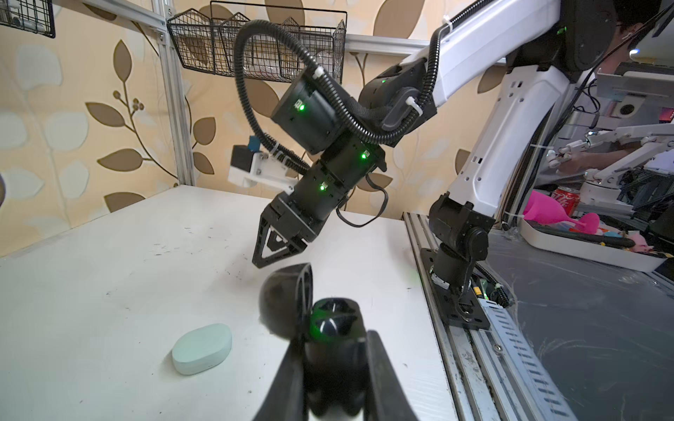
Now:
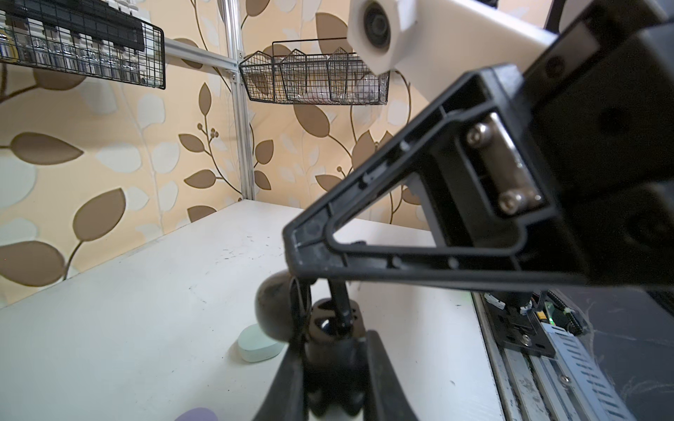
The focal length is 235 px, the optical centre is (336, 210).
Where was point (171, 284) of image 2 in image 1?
[81, 290]
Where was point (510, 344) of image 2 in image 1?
[454, 321]
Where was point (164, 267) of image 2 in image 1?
[70, 270]
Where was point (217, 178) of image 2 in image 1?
[144, 159]
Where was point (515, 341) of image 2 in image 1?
[458, 318]
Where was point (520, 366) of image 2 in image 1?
[462, 341]
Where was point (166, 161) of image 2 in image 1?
[69, 136]
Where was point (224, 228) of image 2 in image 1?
[155, 219]
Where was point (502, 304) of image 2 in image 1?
[447, 285]
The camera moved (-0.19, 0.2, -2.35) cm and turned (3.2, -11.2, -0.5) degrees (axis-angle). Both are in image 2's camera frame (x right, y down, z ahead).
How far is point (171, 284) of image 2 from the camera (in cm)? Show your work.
Same point in image 1: (81, 290)
Lens distortion: small
With the camera's turn undone = (81, 290) rotated by (-3.2, 11.2, 0.5) degrees = (160, 289)
Shift in x = 160 − 171 = -11 px
Pixels from centre = 160 − 336 = -176 px
Depth = (focal length × move right − pixels from centre × move ahead) ÷ shift = (235 × (-0.19) − (-176) × (-2.35)) ÷ (-11) = (-44.65 − 413.6) ÷ (-11) = -458.25 ÷ (-11) = 41.7 cm
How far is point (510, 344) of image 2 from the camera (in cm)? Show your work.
Same point in image 1: (454, 321)
Lens distortion: small, but non-square pixels can throw off triangulation
Depth by eye ≈ 32.2 cm
